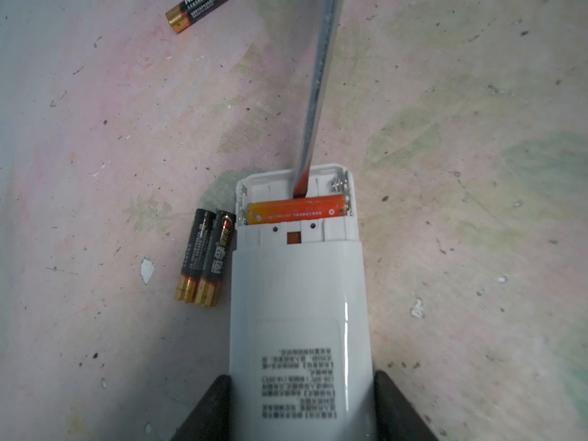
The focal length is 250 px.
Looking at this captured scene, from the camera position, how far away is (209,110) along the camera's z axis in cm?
15.3

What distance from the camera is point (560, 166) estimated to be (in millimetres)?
93

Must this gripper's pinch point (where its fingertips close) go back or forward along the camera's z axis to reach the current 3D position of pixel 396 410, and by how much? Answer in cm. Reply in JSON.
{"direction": "back", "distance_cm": 2.3}

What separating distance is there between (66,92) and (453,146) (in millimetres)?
267

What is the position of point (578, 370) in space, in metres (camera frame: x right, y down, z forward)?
(0.096, 0.047, 0.077)

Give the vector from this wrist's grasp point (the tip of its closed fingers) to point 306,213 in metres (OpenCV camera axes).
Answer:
(0.003, -0.060, 0.011)

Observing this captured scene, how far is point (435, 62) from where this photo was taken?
118mm

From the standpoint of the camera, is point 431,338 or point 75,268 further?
point 75,268

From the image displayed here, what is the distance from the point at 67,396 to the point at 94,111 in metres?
0.173

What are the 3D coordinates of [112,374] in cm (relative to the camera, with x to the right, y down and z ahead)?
(-9.8, 7.8, 13.0)

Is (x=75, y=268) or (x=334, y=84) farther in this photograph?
(x=75, y=268)

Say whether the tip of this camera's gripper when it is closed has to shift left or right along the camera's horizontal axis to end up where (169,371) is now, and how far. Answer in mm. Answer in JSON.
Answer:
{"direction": "left", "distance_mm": 64}

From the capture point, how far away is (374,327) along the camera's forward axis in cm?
9.8

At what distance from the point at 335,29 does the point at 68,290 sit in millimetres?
211

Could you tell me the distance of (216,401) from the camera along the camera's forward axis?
7.5cm

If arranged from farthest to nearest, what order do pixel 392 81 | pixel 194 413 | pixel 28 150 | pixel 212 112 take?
pixel 28 150, pixel 212 112, pixel 392 81, pixel 194 413

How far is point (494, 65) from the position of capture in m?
0.110

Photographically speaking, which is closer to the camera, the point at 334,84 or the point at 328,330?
the point at 328,330

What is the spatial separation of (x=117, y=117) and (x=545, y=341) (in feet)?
0.823

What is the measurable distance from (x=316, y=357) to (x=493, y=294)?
0.230ft

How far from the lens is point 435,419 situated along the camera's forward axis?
0.084 meters

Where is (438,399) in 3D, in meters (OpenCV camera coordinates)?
(0.054, 0.062, 0.085)

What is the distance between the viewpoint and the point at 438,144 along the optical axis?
10.9cm

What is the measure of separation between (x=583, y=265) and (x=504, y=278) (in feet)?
0.080

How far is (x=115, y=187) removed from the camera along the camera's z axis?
0.161 metres

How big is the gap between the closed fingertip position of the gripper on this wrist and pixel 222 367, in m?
0.042

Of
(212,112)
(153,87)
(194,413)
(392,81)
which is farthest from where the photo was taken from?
(153,87)
